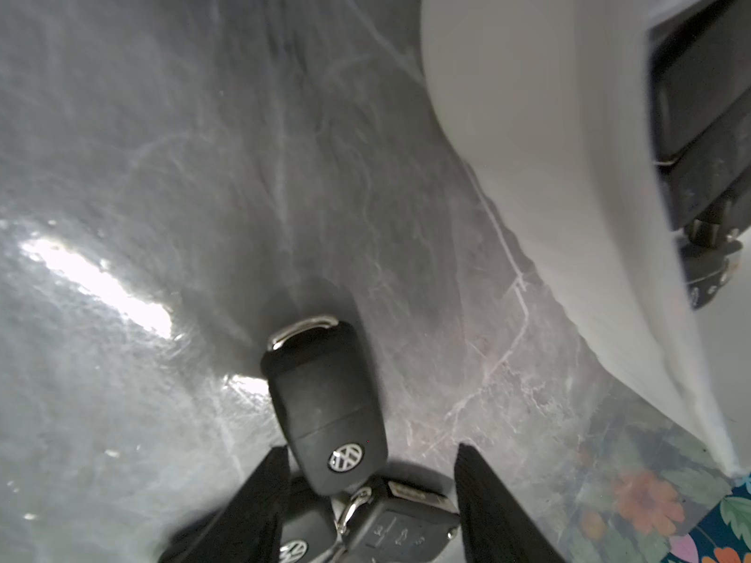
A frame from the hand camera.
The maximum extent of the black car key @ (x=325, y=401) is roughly 0.059 metres.
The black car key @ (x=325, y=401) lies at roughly 0.098 metres from the camera.
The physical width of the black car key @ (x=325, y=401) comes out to 0.031 metres.
